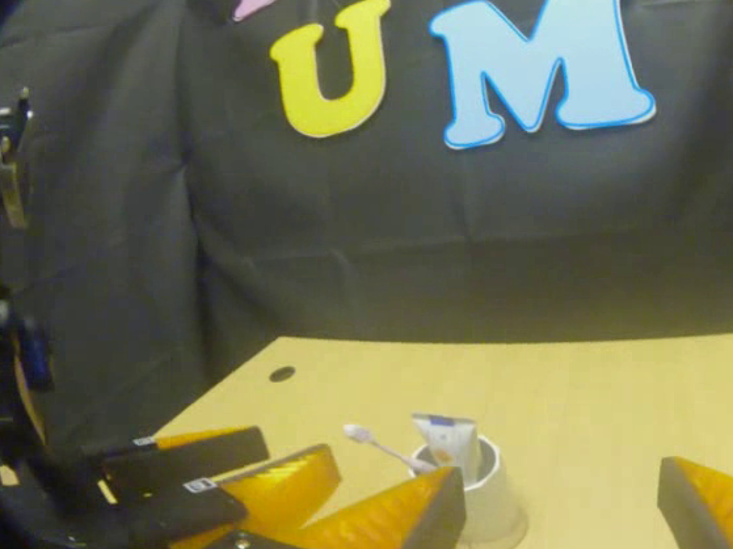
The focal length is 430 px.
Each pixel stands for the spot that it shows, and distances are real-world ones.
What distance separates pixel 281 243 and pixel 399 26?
0.582 m

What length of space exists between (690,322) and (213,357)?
117.6 cm

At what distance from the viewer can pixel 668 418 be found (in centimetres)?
34.4

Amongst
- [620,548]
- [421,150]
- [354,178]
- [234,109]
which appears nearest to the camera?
[620,548]

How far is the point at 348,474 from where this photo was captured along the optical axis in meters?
0.444

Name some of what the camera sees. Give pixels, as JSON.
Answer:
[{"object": "cup", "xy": [484, 505]}]

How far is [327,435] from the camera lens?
0.537 metres

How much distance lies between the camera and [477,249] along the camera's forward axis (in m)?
0.703

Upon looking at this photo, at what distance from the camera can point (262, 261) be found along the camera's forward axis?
3.428 ft

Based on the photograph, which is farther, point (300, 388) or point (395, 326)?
point (395, 326)

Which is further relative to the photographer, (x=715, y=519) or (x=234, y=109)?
(x=234, y=109)

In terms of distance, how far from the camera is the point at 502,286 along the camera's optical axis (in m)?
0.691

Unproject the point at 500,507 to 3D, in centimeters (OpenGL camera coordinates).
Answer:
(8.3, -20.5, -26.9)

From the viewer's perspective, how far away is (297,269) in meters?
0.983

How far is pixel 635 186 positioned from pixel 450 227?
326 mm

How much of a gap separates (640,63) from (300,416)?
77.5 cm

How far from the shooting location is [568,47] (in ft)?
1.656

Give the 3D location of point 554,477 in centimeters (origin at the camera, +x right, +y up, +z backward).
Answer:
(16.3, -22.9, -33.8)
